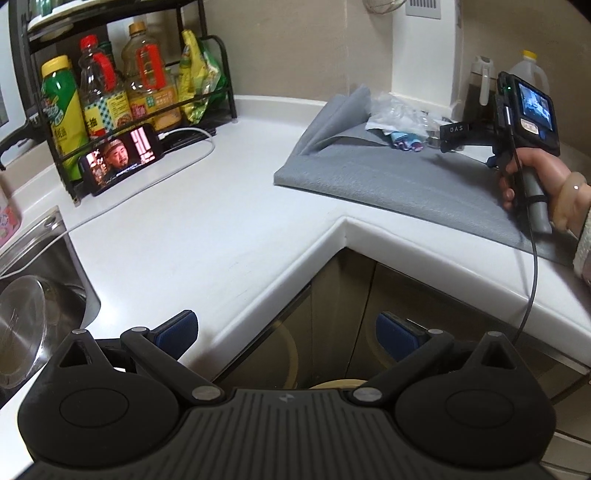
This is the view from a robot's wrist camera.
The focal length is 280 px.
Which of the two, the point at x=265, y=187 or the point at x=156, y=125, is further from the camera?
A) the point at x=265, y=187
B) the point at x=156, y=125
B) the point at x=156, y=125
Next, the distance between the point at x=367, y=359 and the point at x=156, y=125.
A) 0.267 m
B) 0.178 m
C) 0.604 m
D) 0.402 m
C) 0.604 m
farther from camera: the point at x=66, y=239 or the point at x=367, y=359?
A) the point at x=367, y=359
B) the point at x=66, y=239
A) the point at x=367, y=359
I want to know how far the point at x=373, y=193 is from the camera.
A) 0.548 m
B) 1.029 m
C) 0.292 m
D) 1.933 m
C) 0.292 m
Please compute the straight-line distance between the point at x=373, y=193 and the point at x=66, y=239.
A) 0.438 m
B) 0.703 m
A) 0.438 m
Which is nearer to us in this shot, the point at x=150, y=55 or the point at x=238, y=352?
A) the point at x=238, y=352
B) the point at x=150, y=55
A) the point at x=238, y=352
